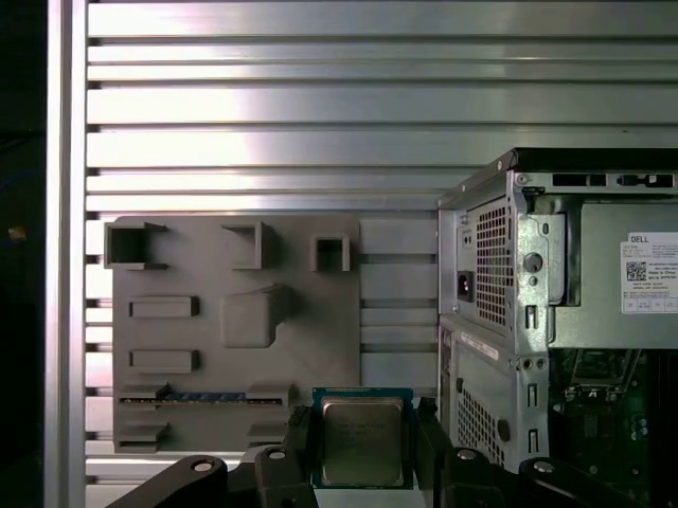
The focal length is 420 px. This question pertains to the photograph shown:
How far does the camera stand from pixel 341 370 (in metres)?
0.370

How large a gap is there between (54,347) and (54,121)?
20.7 cm

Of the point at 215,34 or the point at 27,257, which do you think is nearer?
the point at 215,34

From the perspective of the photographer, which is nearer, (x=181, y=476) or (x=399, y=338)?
(x=181, y=476)

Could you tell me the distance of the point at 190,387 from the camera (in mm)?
370

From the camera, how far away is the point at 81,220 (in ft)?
1.246

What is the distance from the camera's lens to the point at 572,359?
35.2 centimetres

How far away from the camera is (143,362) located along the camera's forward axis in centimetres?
36.1

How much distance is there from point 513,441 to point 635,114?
1.096 feet

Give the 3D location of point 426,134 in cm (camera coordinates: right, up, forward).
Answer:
(8.0, 11.3, 37.8)

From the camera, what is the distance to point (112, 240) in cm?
33.9

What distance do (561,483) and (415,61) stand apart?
14.39 inches

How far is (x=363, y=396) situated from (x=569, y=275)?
12.6 centimetres

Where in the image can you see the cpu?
(361, 442)

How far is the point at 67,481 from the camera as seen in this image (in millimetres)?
378

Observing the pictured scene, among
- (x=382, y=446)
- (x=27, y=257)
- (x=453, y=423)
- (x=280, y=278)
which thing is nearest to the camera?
(x=382, y=446)

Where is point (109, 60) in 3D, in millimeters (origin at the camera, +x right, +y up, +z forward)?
(-210, 184, 383)

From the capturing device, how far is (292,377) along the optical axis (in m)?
0.370
